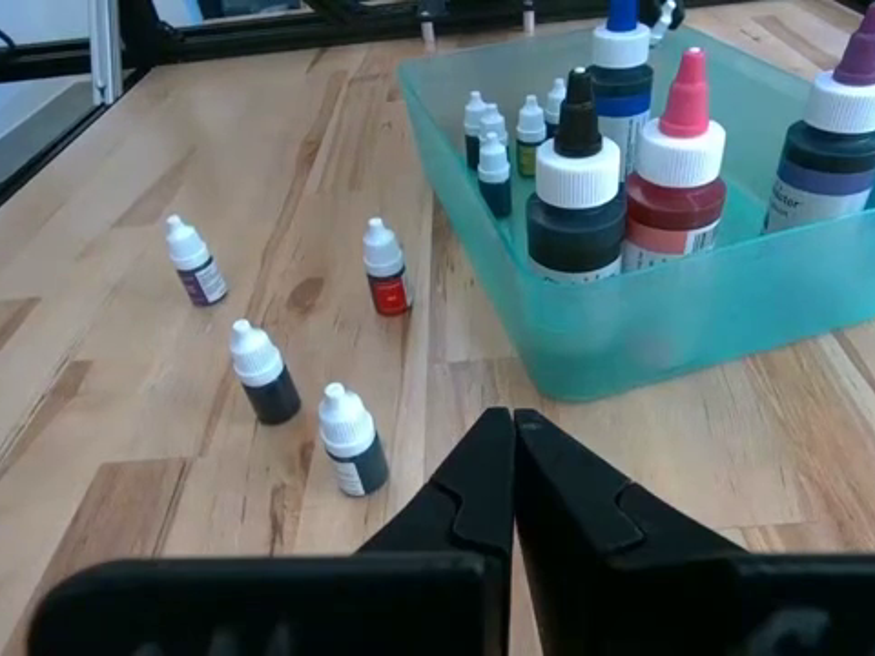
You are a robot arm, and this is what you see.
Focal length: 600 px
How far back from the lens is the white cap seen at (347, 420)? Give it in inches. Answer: 7.7 inches.
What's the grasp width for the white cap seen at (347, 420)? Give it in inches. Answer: 0.7 inches.
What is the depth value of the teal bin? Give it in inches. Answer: 8.2 inches.
